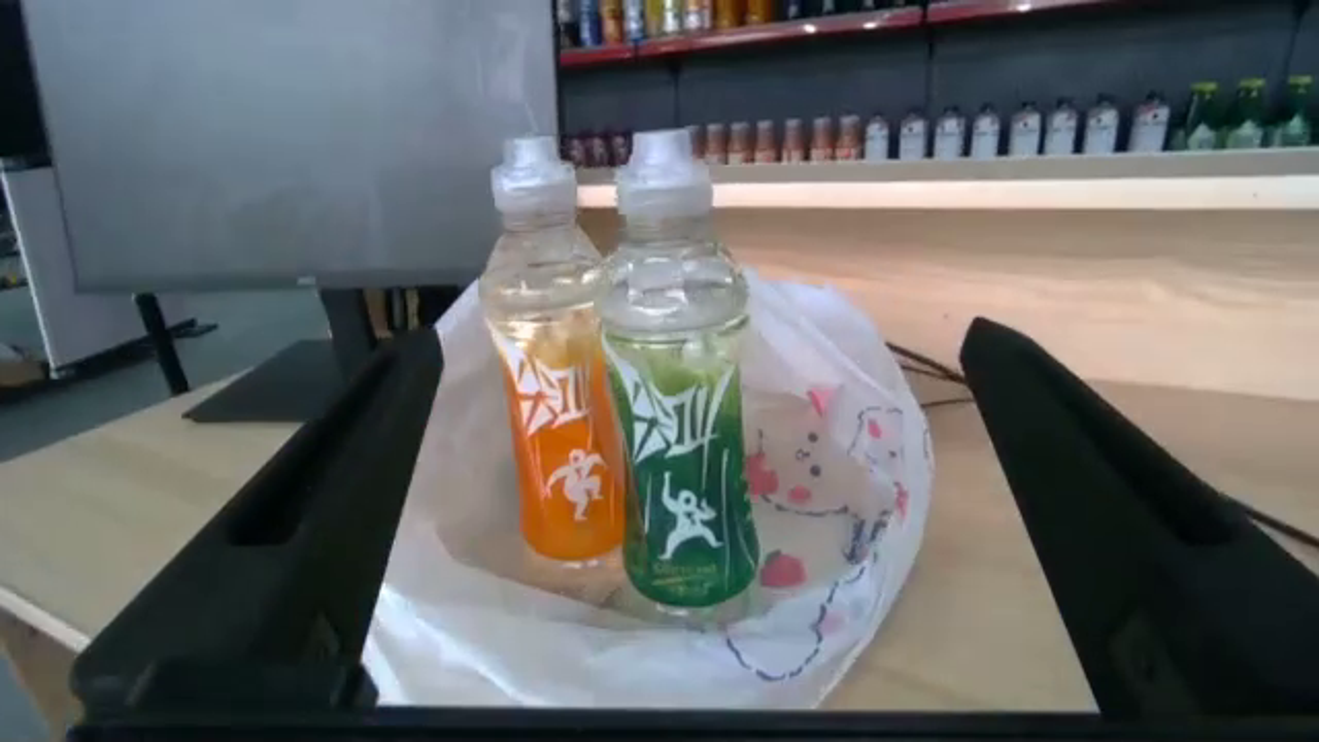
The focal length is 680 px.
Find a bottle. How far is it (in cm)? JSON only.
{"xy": [543, 285], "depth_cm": 31.1}
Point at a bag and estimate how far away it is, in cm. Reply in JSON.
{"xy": [505, 629], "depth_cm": 29.6}
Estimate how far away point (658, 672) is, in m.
0.288
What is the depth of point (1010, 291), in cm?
54.7
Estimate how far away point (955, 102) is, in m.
1.749
